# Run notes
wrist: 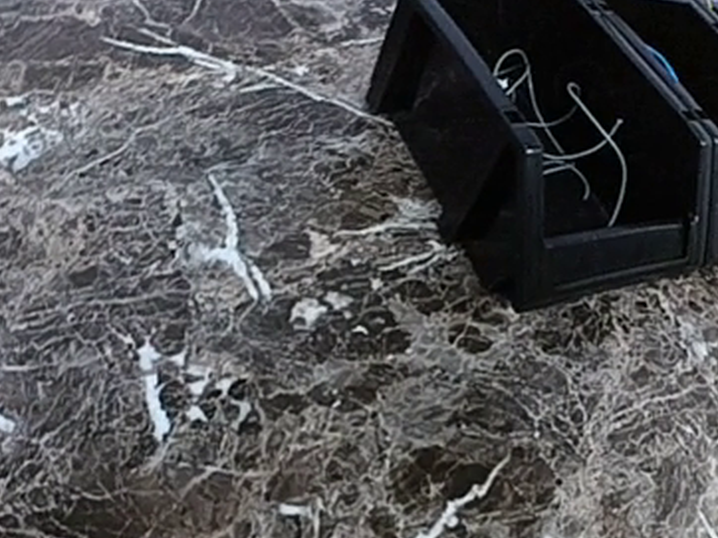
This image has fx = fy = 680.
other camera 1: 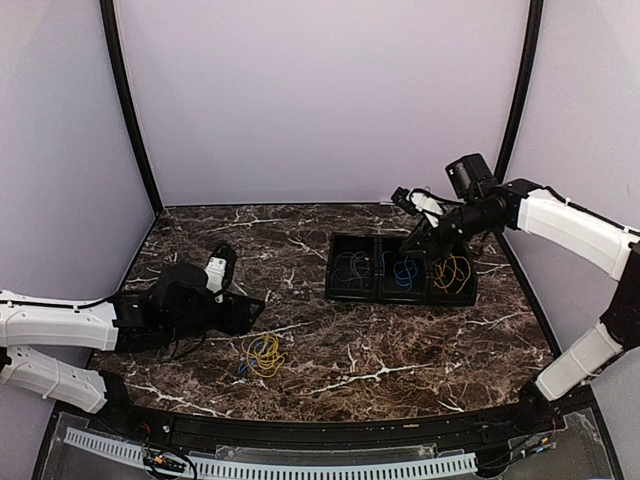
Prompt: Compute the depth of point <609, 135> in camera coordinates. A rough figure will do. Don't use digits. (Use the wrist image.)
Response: Thirty-three centimetres.

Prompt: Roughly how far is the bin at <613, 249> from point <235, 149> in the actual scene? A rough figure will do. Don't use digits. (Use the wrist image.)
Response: Eighteen centimetres.

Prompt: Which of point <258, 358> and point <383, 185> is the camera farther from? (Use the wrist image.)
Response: Point <383, 185>.

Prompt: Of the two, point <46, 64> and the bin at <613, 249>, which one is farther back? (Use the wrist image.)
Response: Point <46, 64>.

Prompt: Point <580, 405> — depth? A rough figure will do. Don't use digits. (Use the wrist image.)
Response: Twenty-eight centimetres.

